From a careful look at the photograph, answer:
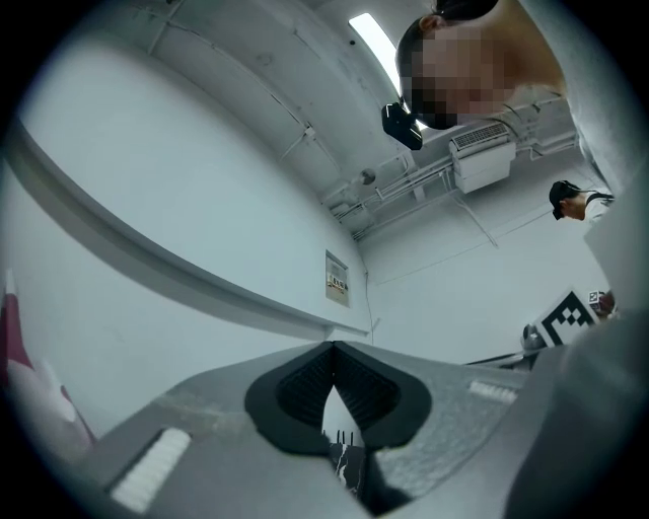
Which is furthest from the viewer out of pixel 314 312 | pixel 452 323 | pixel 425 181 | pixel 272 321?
pixel 425 181

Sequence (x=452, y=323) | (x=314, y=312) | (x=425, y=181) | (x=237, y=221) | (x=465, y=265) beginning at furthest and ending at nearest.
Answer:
(x=425, y=181)
(x=465, y=265)
(x=452, y=323)
(x=314, y=312)
(x=237, y=221)

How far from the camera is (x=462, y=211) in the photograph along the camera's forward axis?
5.236 feet

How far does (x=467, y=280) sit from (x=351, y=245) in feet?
5.088

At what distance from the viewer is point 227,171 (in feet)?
2.799

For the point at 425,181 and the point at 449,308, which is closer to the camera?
the point at 449,308

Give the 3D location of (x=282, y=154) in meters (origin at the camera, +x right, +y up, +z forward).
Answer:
(-0.493, 1.172, 1.433)

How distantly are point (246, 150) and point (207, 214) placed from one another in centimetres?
86.1

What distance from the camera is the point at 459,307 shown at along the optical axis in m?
1.244

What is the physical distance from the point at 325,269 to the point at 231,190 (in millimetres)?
983

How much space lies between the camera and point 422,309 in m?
1.486

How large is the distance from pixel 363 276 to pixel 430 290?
88.8cm

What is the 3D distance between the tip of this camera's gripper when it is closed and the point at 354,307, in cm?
155.3

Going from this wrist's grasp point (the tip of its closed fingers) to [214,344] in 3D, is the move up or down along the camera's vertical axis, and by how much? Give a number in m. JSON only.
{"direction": "down", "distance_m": 0.363}

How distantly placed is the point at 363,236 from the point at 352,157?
119.9 cm

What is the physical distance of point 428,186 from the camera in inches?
79.62

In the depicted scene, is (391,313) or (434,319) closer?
(434,319)

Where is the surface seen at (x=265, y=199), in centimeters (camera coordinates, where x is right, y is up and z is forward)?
(-48.2, 48.2, 108.3)

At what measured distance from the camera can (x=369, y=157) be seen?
1.684m

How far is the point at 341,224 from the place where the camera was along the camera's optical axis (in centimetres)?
223.9

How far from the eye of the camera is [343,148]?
1.605 metres

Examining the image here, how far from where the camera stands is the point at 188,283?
0.608m

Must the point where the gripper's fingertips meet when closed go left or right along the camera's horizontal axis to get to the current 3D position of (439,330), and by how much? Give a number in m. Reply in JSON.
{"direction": "right", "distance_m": 1.144}

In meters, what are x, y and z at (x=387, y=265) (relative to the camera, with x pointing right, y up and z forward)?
(0.823, -0.052, 1.993)

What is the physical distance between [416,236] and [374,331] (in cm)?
137.0

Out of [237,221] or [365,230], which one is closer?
[237,221]

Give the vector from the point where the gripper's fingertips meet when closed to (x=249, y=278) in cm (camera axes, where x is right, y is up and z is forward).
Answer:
(-42.2, -3.8, 65.1)
